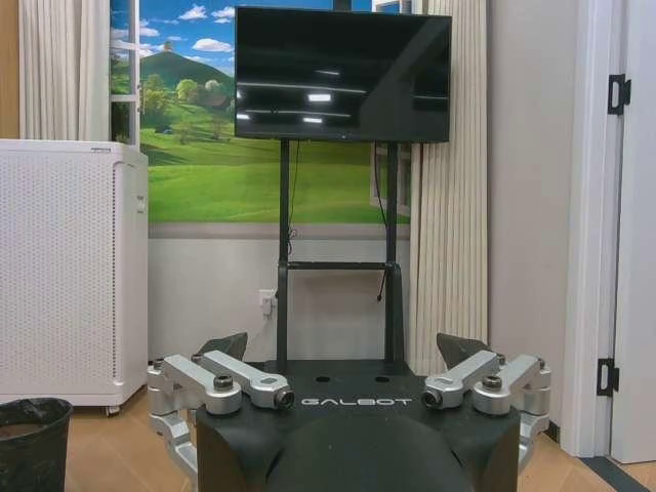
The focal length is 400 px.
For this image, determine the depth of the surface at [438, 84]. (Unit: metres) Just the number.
1.812
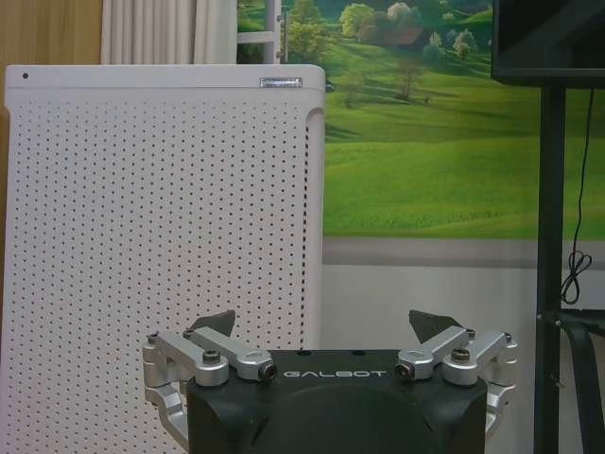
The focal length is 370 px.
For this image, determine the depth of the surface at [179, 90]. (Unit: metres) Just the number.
0.629
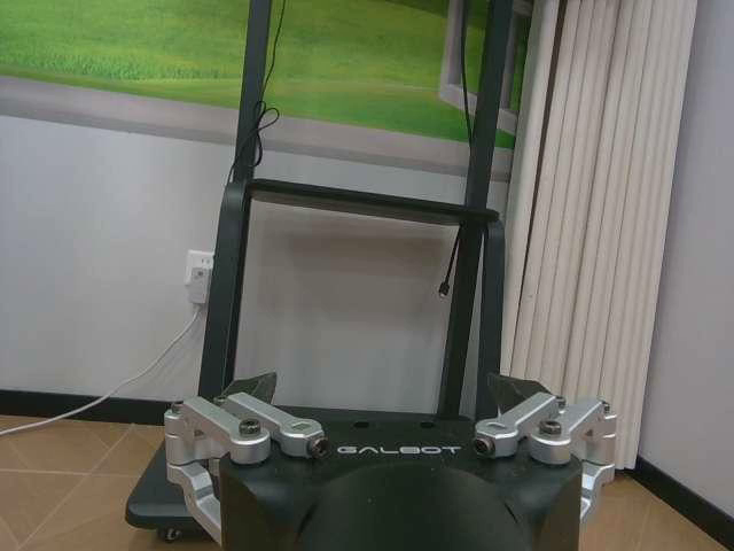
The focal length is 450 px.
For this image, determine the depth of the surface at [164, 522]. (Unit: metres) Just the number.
0.645
